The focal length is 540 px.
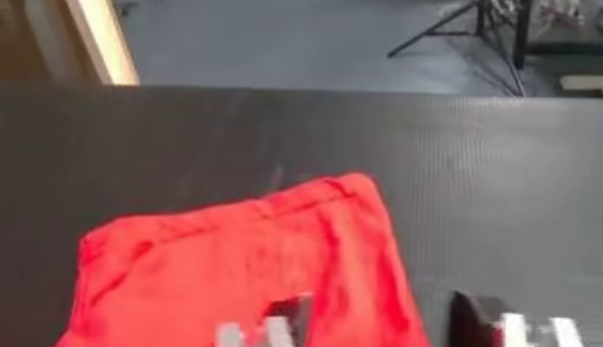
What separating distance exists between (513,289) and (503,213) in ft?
0.160

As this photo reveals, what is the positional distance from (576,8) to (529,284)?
2.487m

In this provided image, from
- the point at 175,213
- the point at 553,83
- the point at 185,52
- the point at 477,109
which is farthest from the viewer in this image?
the point at 185,52

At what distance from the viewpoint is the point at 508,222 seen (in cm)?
25.4

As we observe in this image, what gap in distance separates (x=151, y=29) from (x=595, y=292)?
282.5cm

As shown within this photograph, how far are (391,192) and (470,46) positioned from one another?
2124 mm

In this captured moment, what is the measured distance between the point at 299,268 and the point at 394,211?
0.187ft

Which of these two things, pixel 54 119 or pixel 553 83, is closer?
pixel 54 119

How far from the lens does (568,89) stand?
1786mm

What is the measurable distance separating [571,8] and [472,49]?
537 millimetres

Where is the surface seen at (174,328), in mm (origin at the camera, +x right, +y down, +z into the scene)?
(-57, 70, 246)

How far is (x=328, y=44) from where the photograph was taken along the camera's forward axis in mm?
2423

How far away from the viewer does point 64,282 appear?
0.261 metres

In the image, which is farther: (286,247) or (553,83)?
(553,83)

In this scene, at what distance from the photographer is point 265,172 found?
31.0 centimetres

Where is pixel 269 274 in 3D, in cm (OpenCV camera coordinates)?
(-1.4, 4.8, 25.7)

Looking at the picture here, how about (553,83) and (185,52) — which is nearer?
(553,83)

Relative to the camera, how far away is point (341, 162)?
12.16 inches

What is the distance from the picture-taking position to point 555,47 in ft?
6.755

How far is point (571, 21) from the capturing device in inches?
88.93

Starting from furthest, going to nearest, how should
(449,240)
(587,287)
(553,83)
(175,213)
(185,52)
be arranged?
(185,52), (553,83), (175,213), (449,240), (587,287)

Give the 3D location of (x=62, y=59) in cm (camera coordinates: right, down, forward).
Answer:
(-46.6, -22.4, 110.6)

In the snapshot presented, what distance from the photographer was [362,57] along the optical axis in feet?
7.458
